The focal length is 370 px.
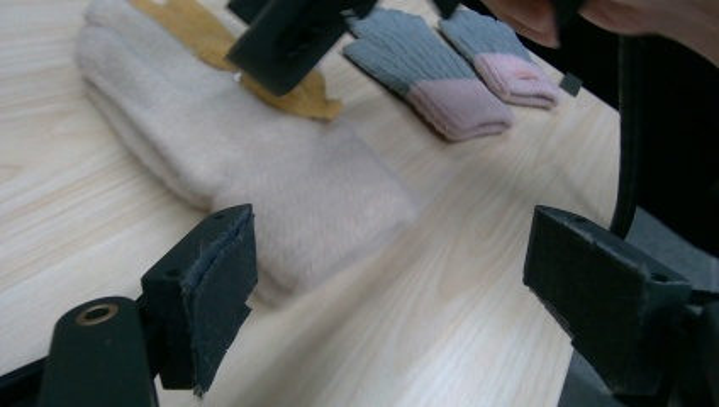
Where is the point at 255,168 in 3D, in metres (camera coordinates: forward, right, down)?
(0.156, -0.044, -0.015)

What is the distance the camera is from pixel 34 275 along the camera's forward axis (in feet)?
0.43

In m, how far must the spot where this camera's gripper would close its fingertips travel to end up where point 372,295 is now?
0.07

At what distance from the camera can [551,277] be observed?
87mm

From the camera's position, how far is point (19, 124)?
162 mm

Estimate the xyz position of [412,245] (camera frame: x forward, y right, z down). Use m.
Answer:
(0.195, 0.028, 0.022)

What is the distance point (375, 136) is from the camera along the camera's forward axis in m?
0.24

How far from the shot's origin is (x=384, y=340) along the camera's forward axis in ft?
0.52

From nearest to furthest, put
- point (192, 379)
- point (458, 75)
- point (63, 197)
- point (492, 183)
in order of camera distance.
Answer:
point (192, 379) < point (63, 197) < point (492, 183) < point (458, 75)

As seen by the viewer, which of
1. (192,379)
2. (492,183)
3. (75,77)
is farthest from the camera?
(492,183)

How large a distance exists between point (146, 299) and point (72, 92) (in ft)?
0.57

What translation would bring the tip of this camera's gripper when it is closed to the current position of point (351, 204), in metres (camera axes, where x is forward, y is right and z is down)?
(0.047, -0.013, -0.007)

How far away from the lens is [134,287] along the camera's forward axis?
139 millimetres

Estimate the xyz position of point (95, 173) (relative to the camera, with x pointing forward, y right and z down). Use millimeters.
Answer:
(160, -116, -13)

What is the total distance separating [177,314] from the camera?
0.06 metres

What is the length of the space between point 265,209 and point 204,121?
0.172 feet

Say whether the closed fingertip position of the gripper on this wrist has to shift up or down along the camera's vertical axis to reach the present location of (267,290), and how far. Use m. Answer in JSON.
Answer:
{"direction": "down", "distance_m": 0.028}

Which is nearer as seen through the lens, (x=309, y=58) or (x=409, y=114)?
(x=309, y=58)

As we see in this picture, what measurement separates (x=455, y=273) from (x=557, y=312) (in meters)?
0.11

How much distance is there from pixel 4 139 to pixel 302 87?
0.13 metres

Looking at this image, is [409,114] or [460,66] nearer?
[409,114]

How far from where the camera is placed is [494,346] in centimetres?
17.4

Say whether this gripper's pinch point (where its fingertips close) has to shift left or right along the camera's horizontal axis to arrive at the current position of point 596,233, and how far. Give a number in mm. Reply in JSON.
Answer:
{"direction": "right", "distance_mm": 41}

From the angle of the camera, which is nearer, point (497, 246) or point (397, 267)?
point (397, 267)

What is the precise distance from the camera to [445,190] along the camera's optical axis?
22.8 centimetres

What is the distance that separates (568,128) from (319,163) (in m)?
0.27

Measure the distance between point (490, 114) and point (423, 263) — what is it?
0.13 metres
